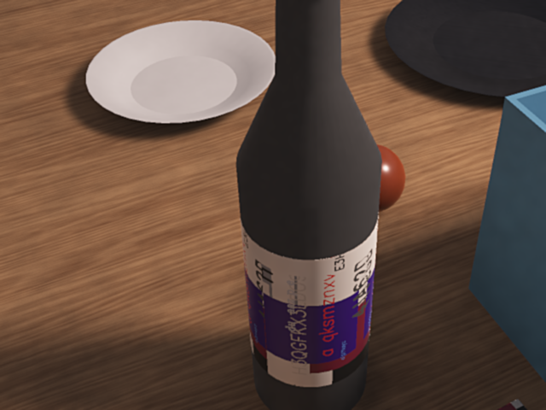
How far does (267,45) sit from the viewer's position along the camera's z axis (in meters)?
0.815

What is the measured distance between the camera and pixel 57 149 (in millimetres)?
734

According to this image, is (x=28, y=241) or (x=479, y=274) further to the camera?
(x=28, y=241)

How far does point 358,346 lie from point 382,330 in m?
0.091

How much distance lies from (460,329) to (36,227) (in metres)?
0.350

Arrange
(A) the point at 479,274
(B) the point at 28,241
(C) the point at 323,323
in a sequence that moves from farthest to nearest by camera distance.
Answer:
(B) the point at 28,241 > (A) the point at 479,274 > (C) the point at 323,323

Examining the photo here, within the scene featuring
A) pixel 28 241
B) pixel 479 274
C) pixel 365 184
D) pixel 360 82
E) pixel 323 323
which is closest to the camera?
pixel 365 184

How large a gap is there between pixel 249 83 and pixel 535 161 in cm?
38.0

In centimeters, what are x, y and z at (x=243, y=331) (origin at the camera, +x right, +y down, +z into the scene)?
(-2.1, 9.1, 56.5)

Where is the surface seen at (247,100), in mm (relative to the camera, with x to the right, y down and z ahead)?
(-24, -98, 742)

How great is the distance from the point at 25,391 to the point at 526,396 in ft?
1.095

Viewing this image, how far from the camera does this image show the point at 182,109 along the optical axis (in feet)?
2.520

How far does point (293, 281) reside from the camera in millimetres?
419

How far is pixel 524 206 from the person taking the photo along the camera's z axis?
0.489m

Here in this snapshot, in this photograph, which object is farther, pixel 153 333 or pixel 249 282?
pixel 153 333

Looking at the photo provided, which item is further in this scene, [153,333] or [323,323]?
[153,333]

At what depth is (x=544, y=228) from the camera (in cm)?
47.5

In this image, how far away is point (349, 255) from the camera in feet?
1.353

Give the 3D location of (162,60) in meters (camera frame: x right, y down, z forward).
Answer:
(-0.117, -0.154, 0.838)

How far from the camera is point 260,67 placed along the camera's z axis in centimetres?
79.7

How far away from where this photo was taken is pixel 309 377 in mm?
473

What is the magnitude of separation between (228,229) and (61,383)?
183mm

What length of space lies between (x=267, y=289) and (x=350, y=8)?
56.2cm
